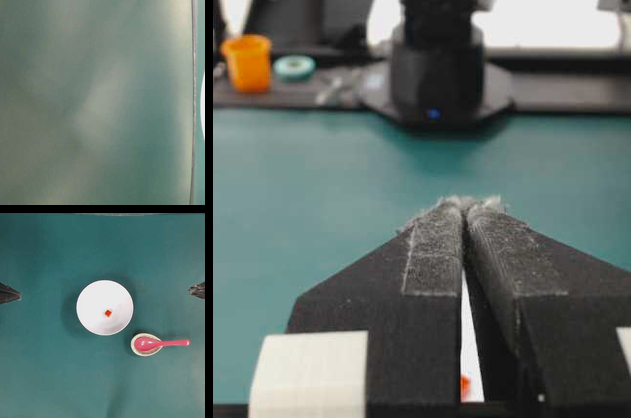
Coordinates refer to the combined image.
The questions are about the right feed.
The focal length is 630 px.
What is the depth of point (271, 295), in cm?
53.9
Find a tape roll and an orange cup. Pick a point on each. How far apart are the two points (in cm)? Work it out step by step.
Tape roll: pixel (294, 67), depth ≈ 91.1 cm
Orange cup: pixel (249, 62), depth ≈ 83.5 cm
Gap across the image ≈ 4.6 cm
Depth gap = 91.1 - 83.5 = 7.6 cm
Total distance = √(gap across the image² + depth gap²) = √(4.6² + 7.6²) = 8.9 cm
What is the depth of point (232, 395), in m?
0.45
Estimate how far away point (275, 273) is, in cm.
56.1
